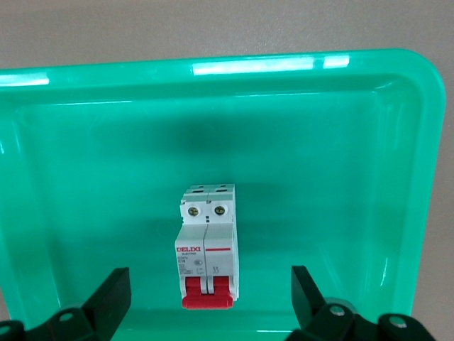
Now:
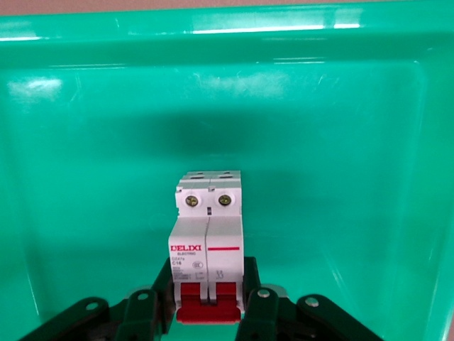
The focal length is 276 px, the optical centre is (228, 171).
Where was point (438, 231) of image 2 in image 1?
[397, 230]
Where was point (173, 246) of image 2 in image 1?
[178, 248]
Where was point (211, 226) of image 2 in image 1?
[209, 231]
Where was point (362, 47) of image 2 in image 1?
[328, 83]
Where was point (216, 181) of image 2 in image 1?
[212, 194]
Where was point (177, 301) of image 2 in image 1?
[182, 291]
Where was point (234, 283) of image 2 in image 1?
[227, 277]
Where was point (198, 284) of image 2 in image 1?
[198, 278]
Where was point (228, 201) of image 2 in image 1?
[223, 211]
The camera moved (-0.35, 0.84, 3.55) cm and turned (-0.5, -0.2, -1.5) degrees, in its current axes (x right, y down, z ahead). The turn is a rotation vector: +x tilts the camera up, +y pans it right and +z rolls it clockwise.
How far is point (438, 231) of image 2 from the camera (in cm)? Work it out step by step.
Same point in image 1: (397, 230)
Lens distortion: small
Without the rotation = (397, 230) rotated by (0.5, 0.2, 1.5) degrees = (396, 232)
Shift in x = 396 − 438 = -42 px
Pixels from centre = 396 − 228 = 168 px
Depth = (focal length × move right − pixels from centre × move ahead) ÷ shift = (276 × (-0.35) − 168 × 3.55) ÷ (-42) = (-96.6 − 596.4) ÷ (-42) = -693 ÷ (-42) = 16.5 cm
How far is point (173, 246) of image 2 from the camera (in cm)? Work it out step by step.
Same point in image 1: (178, 248)
Lens distortion: small
Without the rotation = (178, 248) rotated by (0.5, 0.2, 1.5) degrees = (177, 244)
Shift in x = 177 − 173 = 4 px, too small to triangulate
Depth by eye ≈ 13.3 cm
